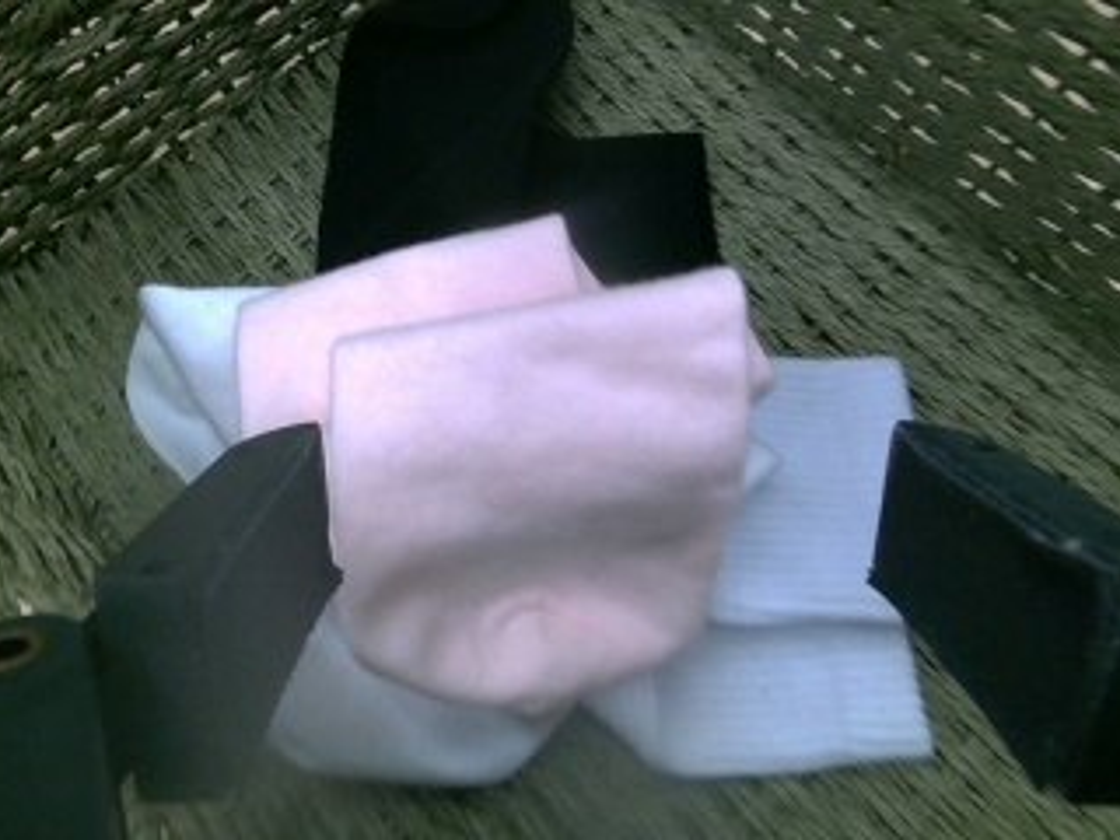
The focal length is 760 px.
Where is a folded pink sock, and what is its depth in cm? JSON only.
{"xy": [547, 474], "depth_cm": 14.4}
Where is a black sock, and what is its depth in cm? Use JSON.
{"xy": [449, 141], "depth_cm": 21.8}
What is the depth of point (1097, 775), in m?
0.07
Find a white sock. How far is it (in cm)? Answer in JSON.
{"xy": [817, 614], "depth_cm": 17.5}
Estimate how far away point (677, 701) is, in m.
0.18
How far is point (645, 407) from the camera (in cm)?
14.5
